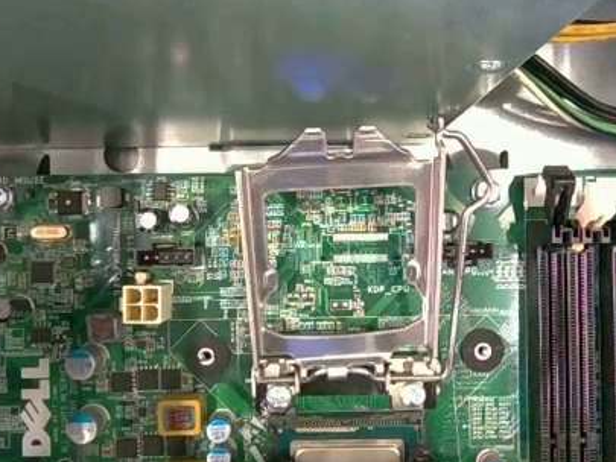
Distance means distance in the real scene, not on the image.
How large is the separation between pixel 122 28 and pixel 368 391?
0.374 ft

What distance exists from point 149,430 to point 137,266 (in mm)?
45

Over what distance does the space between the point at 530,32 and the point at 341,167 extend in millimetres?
60

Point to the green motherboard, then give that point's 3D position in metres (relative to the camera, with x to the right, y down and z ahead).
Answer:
(60, 327), at (-0.067, 0.026, 0.163)

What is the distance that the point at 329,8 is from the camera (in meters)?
0.07

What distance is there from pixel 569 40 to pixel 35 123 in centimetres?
12.5

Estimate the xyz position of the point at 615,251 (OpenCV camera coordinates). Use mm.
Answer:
(81, 5, 157)

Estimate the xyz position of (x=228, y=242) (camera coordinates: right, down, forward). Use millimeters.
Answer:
(-21, 3, 164)

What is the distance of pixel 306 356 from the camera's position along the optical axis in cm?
15.8

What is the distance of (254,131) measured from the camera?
15.0 cm

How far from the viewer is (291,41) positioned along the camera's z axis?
8.6 cm

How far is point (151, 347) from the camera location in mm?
163

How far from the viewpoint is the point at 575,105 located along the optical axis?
0.16 m

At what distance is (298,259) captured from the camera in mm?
164

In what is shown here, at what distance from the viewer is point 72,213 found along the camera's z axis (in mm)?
164

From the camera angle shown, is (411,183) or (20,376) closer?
(411,183)

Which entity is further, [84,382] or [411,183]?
[84,382]

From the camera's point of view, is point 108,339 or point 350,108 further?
point 108,339
